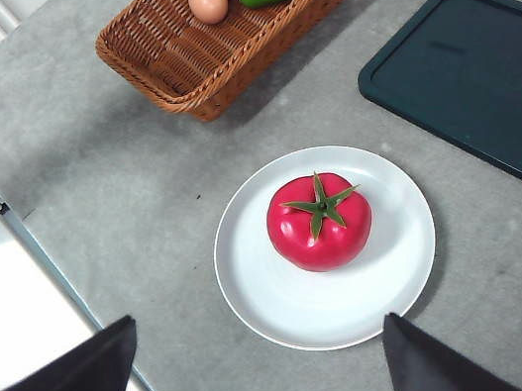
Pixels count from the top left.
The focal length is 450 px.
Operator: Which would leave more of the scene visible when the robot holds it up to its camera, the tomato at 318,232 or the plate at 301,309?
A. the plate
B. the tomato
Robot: B
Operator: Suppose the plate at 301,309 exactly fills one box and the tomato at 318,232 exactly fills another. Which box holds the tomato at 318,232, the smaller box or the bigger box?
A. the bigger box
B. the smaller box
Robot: B
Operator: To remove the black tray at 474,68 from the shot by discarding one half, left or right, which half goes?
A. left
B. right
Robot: B
